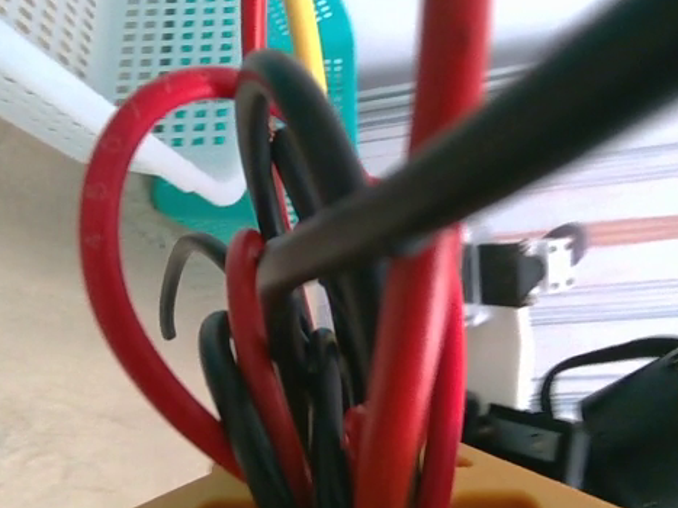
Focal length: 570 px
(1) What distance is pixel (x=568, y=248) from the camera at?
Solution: Approx. 8.6 in.
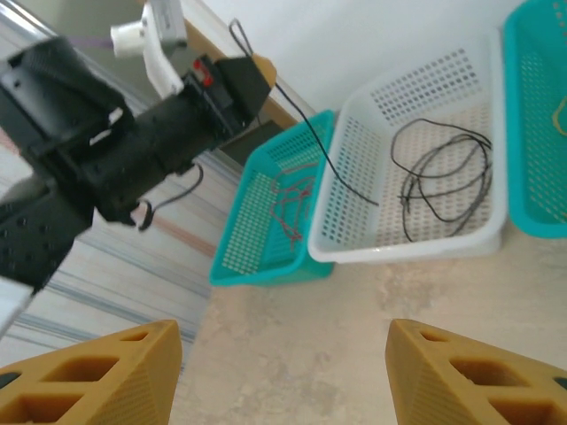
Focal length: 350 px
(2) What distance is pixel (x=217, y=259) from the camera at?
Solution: Approx. 27.8 in.
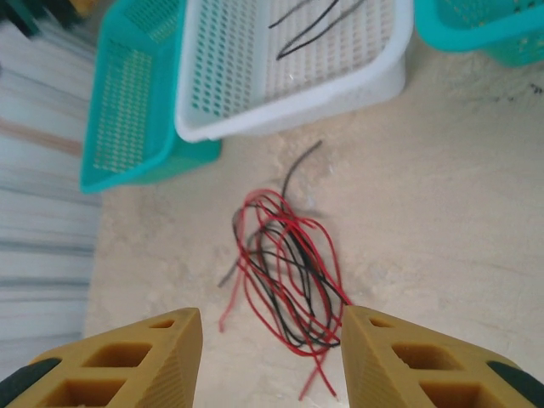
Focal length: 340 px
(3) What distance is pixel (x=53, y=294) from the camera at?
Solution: Approx. 27.4 in.
